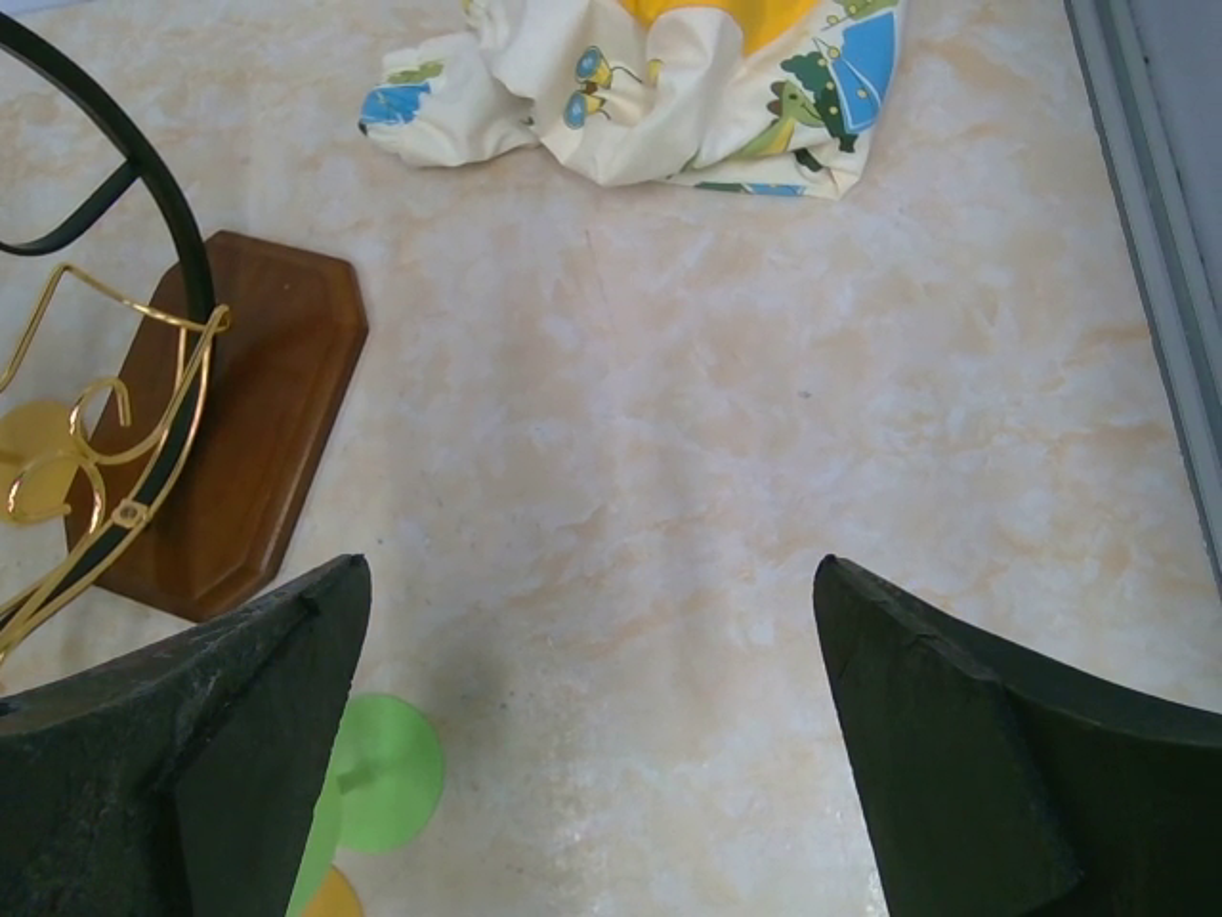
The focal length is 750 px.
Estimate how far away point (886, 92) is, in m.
0.413
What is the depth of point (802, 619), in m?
0.363
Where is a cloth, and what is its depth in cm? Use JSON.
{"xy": [753, 96], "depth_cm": 37.7}
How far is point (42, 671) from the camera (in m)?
0.413
